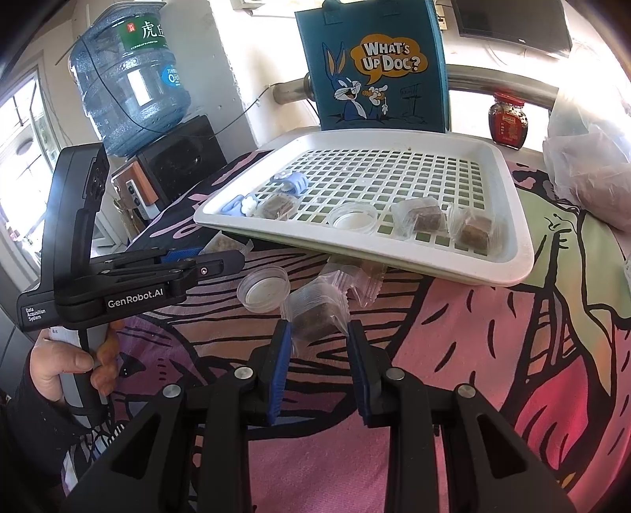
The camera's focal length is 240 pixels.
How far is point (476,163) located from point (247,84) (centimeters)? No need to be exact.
around 52 cm
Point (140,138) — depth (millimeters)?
around 362 mm
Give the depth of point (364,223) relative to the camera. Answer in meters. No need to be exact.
around 0.20 m
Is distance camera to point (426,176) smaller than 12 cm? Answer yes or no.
no
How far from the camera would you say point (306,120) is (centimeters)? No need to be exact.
around 66 cm
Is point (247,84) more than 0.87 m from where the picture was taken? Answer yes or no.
no
